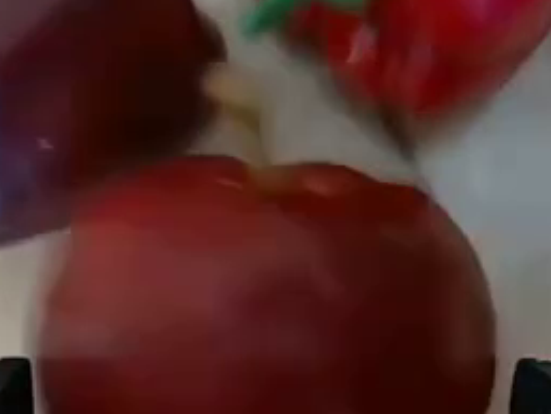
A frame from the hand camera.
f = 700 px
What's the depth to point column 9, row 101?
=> 10.9 cm.
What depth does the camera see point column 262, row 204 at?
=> 9.5 cm.
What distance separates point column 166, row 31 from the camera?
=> 12.1 cm.
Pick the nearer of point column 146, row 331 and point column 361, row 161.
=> Point column 146, row 331.
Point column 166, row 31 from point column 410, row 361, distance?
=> 6.8 cm.
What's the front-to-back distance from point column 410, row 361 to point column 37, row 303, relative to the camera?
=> 6.8 cm.
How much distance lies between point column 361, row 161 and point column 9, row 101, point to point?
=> 7.8 cm.
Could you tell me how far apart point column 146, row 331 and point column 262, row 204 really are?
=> 2.3 cm.
